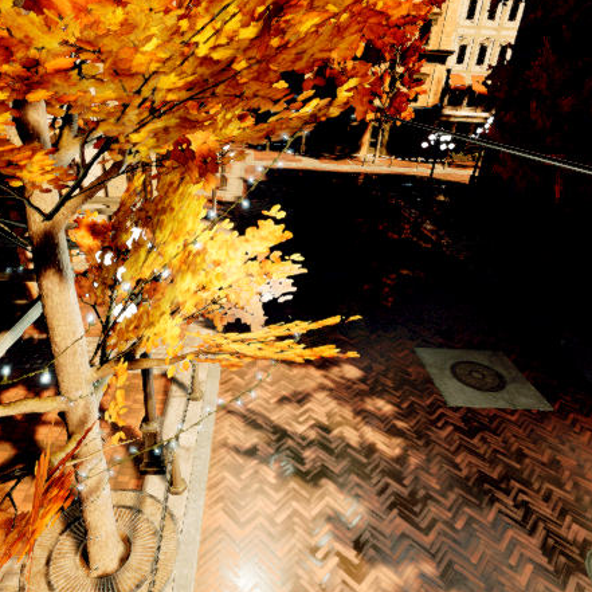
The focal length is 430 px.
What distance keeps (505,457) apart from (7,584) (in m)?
7.41

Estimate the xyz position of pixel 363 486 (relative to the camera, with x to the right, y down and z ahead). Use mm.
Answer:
(979, 2893, 6591)

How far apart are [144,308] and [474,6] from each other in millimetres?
40819

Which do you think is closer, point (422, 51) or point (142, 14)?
point (142, 14)

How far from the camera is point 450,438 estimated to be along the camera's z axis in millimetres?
7773

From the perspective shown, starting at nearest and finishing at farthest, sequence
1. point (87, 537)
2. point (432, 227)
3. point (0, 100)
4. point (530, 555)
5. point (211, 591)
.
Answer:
point (0, 100) < point (87, 537) < point (211, 591) < point (530, 555) < point (432, 227)

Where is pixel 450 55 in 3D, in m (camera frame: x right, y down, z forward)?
(11.69, -18.57, 35.17)

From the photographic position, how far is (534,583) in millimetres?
5603

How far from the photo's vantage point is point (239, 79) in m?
2.00

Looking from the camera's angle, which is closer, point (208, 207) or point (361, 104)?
point (361, 104)

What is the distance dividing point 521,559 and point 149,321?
19.1 feet

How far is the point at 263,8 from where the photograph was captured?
61.9 inches

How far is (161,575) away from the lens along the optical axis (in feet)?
15.9

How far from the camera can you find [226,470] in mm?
6530

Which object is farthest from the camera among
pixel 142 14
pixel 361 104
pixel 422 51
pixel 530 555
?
pixel 422 51

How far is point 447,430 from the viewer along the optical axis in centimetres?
794

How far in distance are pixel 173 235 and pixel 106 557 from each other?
12.8 ft

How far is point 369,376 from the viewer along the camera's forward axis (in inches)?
361

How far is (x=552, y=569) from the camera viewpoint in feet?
19.0

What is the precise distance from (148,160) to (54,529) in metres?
5.15

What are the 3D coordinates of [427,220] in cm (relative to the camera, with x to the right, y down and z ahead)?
(578, -336, 2017)

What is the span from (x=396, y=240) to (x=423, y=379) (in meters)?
9.31

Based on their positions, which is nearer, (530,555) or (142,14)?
(142,14)
